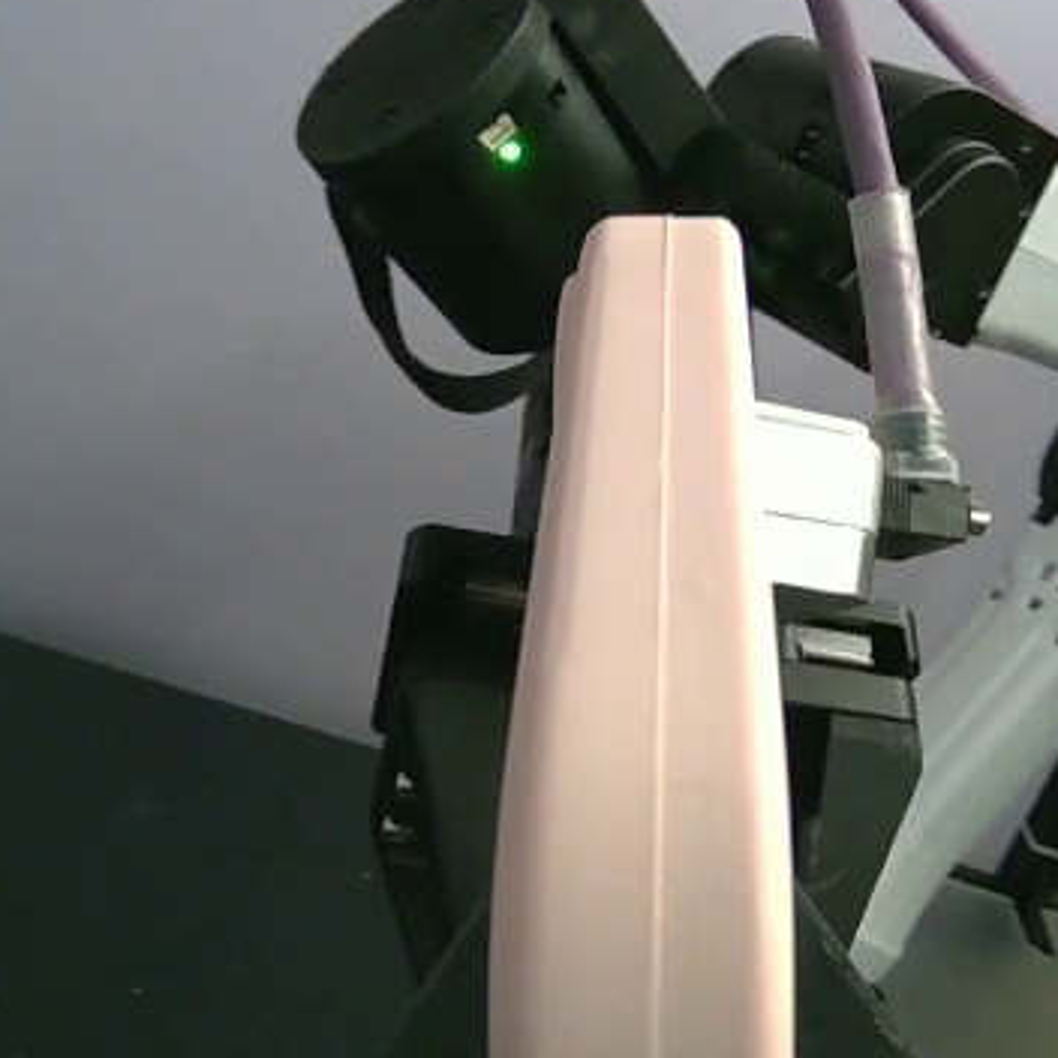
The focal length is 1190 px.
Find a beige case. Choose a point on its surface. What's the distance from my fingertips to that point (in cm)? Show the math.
Where the fingertips would meet: at (645, 924), depth ≈ 9.6 cm
Beige case: at (644, 876), depth ≈ 6.2 cm
Ahead = object depth − fingertip depth = 6.2 − 9.6 = -3.4 cm
Right of the fingertips ≈ 0.0 cm
Down from the fingertips ≈ -1.4 cm
Straight-line distance = √(ahead² + right² + down²) = √((-3.4)² + 0.0² + (-1.4)²) = 3.7 cm
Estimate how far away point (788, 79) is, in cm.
29.4
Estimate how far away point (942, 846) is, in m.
0.47
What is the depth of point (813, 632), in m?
0.23
